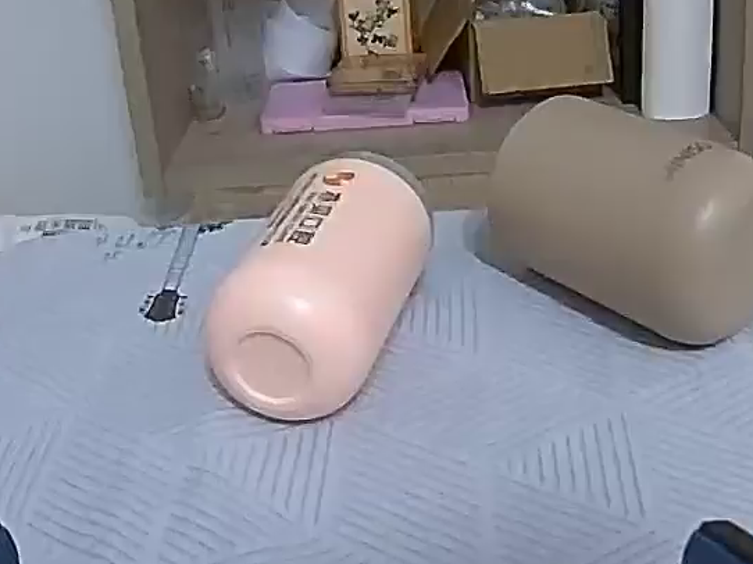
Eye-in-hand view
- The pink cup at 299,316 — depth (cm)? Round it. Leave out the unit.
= 33
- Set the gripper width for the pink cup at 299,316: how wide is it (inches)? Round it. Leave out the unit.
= 2
